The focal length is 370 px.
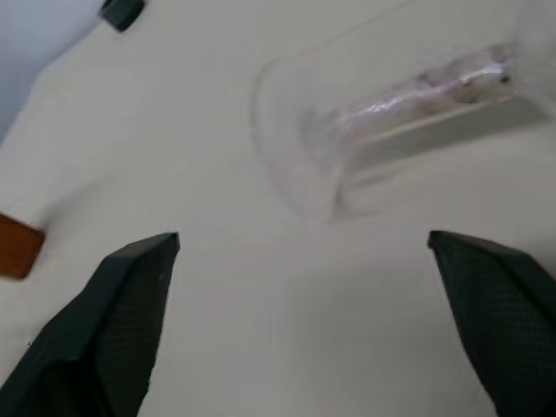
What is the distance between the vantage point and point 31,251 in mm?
372

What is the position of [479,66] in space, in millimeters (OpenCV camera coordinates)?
(84, -59, 157)

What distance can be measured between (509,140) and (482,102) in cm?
2.0

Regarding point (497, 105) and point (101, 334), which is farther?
point (497, 105)

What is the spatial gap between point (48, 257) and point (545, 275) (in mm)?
408

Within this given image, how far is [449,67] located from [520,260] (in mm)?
119

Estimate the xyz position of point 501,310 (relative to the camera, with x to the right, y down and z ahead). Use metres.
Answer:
(0.043, 0.020, 0.073)

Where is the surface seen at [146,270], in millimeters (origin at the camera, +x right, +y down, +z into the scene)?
(-28, 13, 78)

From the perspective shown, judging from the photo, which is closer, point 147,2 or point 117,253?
point 117,253

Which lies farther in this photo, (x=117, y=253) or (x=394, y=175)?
(x=394, y=175)

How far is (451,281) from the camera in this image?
9.3 centimetres

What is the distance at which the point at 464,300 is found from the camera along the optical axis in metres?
0.086

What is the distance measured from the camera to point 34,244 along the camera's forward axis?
0.376 meters

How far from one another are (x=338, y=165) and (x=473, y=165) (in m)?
0.063

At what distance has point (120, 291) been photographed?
2.57 inches

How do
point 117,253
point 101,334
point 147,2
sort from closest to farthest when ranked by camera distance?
point 101,334 < point 117,253 < point 147,2

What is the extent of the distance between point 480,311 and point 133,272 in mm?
72

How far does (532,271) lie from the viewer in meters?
0.072

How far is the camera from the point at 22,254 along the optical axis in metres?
0.365

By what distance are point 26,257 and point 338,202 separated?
0.344 metres

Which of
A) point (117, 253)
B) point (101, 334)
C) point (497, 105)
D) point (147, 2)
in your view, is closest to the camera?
point (101, 334)

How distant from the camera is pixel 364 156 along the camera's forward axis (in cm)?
18.2

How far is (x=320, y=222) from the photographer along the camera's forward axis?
0.182 metres
